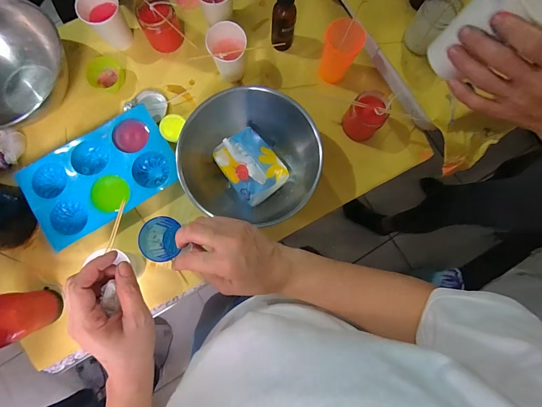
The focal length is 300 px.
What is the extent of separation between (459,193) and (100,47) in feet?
3.078

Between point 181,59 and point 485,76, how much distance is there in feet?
1.700

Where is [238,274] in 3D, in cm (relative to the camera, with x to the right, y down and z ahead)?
(-3.3, 7.3, 30.2)

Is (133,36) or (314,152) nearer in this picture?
(314,152)

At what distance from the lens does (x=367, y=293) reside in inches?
12.46

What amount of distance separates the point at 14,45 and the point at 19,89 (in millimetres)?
79

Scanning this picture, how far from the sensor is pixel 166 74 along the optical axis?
0.592 meters

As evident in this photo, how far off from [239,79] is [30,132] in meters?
0.412

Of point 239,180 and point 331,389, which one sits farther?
point 239,180

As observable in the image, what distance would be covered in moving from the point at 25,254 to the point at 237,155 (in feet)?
1.429

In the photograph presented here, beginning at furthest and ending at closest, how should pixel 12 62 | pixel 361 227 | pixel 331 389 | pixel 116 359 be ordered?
pixel 361 227 > pixel 12 62 > pixel 116 359 > pixel 331 389

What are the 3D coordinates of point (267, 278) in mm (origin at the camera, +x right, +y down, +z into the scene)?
(-4, 80, 319)

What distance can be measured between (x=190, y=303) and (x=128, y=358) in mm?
965

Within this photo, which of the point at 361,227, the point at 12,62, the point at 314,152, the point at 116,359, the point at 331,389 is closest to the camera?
the point at 331,389

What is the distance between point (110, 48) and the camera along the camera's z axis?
0.593 metres

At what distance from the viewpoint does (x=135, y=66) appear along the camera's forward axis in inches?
23.14

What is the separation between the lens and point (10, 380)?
114.4cm

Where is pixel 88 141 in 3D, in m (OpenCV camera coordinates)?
(-0.336, -0.114, 0.545)

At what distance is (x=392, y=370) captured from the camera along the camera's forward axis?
0.570 ft

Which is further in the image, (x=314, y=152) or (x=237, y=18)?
(x=237, y=18)

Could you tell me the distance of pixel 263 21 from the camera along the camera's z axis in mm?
599

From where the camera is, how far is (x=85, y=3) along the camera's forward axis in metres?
0.524

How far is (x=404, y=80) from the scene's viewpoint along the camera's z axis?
0.560 metres
